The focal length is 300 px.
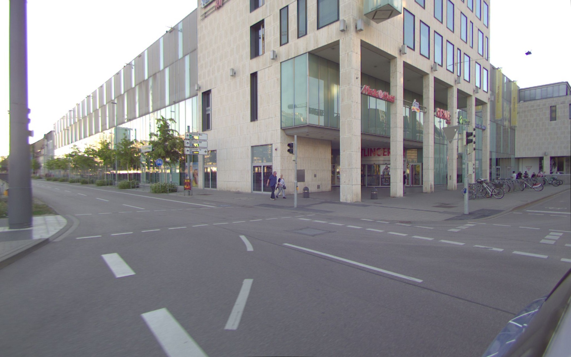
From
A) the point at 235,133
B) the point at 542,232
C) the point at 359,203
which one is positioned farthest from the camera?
the point at 235,133

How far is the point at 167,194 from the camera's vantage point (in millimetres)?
23664

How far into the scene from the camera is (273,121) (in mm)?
21267

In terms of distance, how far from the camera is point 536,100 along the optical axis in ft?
174

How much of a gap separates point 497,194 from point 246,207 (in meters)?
16.1

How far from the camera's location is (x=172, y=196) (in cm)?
2191

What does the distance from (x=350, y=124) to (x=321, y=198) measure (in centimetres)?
462

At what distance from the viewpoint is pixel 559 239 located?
704cm

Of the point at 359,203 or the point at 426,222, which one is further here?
the point at 359,203

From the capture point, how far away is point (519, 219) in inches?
406

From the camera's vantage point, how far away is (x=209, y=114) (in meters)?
28.1

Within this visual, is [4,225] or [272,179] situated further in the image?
[272,179]

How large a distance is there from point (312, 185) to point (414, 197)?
24.9 feet

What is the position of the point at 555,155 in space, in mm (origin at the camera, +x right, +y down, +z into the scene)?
(49792, -3408, 53590)

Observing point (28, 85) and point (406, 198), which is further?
point (406, 198)

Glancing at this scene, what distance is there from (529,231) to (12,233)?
1314 cm

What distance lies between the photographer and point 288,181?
21.3 meters

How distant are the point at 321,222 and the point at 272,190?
900 centimetres

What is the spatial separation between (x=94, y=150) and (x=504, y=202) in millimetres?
45272

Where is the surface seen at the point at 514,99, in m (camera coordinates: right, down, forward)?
(41.48, -12.94, 52.51)

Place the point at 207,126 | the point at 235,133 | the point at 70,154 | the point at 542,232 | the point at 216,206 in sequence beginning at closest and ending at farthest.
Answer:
the point at 542,232
the point at 216,206
the point at 235,133
the point at 207,126
the point at 70,154

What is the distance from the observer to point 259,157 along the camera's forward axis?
74.3 feet

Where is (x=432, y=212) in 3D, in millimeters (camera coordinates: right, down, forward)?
(6163, 1483, 12049)
